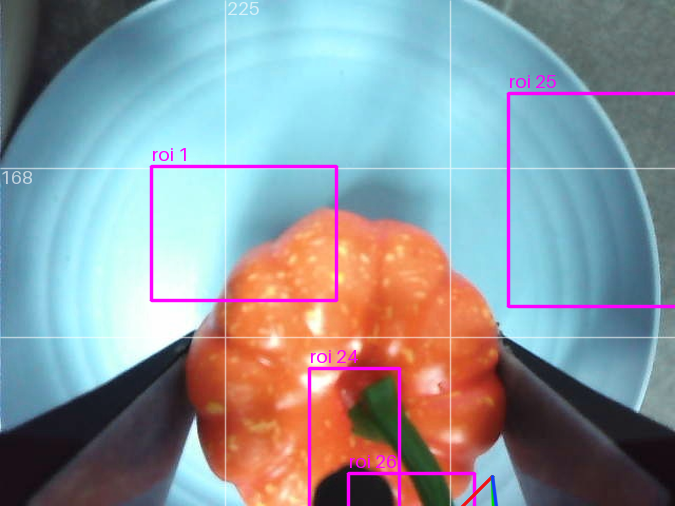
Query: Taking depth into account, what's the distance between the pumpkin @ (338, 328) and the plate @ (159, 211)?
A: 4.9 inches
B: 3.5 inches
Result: B
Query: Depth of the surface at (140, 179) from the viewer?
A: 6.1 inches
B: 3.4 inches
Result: A
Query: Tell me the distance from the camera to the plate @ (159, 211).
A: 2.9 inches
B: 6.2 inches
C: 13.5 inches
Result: B
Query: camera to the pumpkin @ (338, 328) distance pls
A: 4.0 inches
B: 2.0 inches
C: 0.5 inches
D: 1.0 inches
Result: A
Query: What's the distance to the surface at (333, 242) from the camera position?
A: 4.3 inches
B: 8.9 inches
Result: A
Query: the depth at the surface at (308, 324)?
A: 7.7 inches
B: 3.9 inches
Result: B
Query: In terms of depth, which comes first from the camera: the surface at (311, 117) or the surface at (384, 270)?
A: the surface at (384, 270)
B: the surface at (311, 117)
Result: A
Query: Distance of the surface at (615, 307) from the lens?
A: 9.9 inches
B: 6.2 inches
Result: B
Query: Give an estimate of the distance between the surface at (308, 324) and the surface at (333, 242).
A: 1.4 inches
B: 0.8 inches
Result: B
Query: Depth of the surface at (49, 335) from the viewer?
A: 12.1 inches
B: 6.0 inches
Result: B
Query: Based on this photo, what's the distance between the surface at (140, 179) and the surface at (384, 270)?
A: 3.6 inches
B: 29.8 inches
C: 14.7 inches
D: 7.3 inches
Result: A
